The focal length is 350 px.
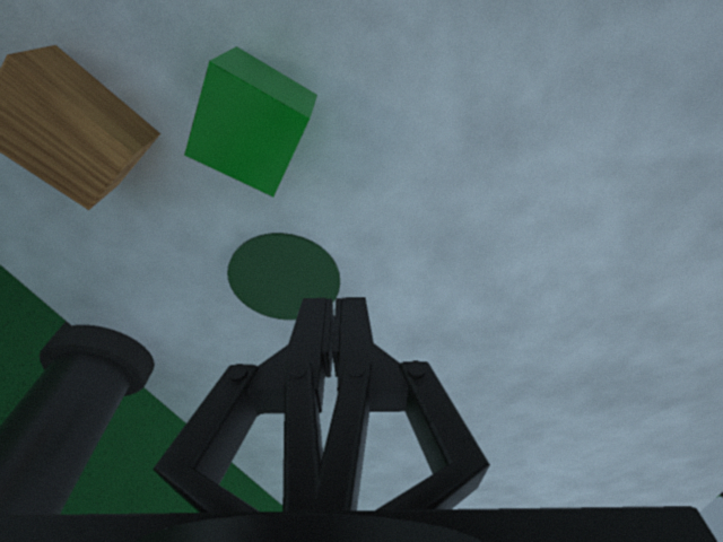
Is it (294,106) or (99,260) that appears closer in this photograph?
(294,106)

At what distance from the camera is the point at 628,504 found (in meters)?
0.652

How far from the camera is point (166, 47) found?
18.2 centimetres

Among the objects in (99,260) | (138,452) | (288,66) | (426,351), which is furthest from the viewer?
(138,452)

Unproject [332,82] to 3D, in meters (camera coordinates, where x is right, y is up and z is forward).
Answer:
(-0.016, 0.105, 0.194)

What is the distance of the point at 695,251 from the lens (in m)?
0.275

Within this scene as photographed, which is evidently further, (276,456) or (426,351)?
(276,456)

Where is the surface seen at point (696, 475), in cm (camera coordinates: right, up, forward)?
(55.0, -33.6, 57.2)

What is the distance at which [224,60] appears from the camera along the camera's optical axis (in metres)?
0.156

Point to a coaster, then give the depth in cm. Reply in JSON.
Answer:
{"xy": [281, 273], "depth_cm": 27.5}

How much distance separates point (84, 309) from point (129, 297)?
0.152ft

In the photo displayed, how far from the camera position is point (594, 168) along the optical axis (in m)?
0.230

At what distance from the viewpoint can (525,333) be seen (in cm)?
33.4

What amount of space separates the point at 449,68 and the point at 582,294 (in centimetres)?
22.4

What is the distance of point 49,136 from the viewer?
0.174m

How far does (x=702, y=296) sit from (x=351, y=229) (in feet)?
1.037

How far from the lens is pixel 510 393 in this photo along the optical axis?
400 mm

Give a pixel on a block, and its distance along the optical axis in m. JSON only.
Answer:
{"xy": [249, 120], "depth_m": 0.161}

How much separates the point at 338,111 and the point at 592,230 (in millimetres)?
205
